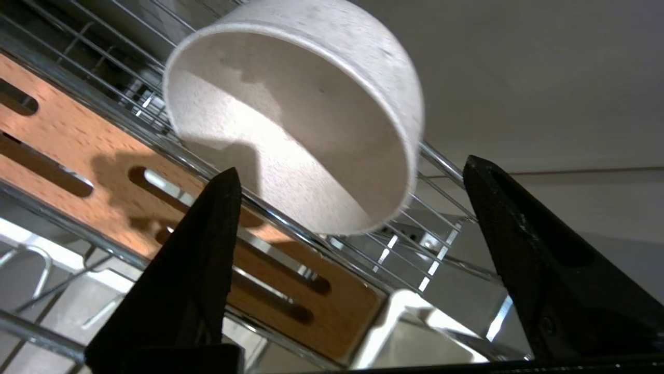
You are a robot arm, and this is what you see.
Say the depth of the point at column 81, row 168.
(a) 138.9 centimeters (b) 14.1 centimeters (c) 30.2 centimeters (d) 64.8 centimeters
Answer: b
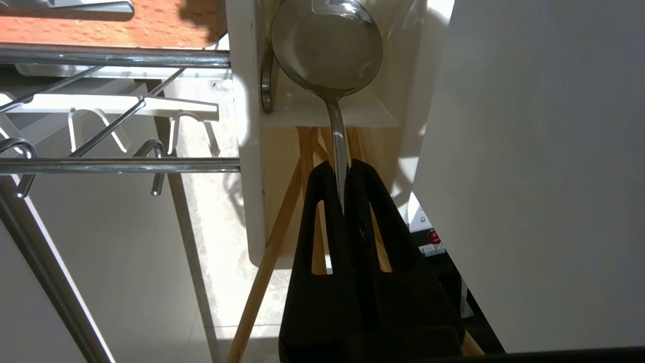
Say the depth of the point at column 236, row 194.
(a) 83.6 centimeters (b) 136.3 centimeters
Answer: a
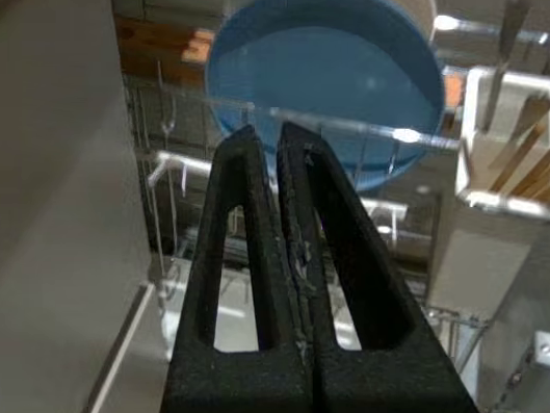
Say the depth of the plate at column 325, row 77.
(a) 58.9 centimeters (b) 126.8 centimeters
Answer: a
